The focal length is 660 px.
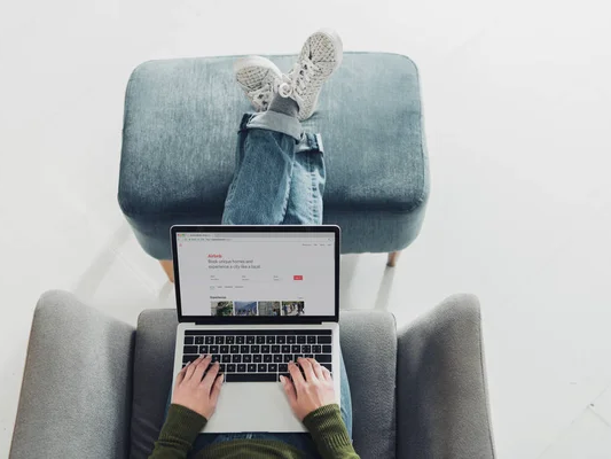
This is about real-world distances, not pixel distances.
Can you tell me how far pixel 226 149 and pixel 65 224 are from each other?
0.64 meters

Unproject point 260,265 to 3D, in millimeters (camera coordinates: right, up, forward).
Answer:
(-82, -66, 1213)

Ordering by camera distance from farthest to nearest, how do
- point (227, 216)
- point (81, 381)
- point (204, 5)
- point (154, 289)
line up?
point (204, 5) → point (154, 289) → point (227, 216) → point (81, 381)

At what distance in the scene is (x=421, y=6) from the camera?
2.08m

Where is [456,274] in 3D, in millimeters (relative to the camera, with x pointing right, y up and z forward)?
(411, -123, 1795)

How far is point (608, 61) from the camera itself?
6.58 ft

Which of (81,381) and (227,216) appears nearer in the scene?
(81,381)

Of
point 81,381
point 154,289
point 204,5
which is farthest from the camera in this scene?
point 204,5

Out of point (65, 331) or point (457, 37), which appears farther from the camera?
point (457, 37)

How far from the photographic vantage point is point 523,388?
168 cm

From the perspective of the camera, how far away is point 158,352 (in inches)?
50.0

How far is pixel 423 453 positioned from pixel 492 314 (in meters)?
0.71

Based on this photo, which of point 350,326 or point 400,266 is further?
point 400,266

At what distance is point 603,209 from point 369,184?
80 cm

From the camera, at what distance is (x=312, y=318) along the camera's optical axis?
126 centimetres

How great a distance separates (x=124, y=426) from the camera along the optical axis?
1.22 m

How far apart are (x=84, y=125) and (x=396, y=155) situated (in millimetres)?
1005

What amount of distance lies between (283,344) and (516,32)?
4.39ft

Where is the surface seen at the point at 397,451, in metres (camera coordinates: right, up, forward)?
(0.17, -0.41, 1.23)

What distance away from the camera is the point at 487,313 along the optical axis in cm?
175

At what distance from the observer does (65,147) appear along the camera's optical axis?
6.36 feet

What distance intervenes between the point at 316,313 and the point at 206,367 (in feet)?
0.74

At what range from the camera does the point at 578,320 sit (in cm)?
174
